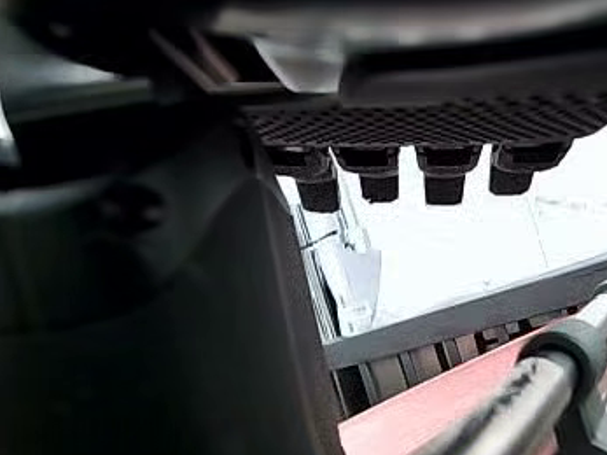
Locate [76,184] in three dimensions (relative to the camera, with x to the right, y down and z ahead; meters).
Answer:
(-0.019, -0.003, 0.050)

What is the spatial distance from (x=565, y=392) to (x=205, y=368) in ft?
0.18

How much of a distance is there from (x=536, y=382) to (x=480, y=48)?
0.05 meters

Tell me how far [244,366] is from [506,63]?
41 mm

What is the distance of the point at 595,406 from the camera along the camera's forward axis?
0.08m

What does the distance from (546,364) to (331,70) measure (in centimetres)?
5.5

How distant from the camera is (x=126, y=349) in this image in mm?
50

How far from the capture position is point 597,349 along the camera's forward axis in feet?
0.27

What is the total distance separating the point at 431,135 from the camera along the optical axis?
0.262 ft

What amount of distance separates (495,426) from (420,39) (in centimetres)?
4.6

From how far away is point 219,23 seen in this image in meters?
0.06

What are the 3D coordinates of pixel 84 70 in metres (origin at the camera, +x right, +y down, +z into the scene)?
(-0.020, -0.014, 0.057)

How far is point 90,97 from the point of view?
55 millimetres

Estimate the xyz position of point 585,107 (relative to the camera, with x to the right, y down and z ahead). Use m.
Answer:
(0.036, -0.016, 0.065)

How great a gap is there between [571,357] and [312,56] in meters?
0.06

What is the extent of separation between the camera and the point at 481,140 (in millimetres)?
81

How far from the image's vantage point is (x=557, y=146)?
0.10 m

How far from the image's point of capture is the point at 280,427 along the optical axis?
5.4cm
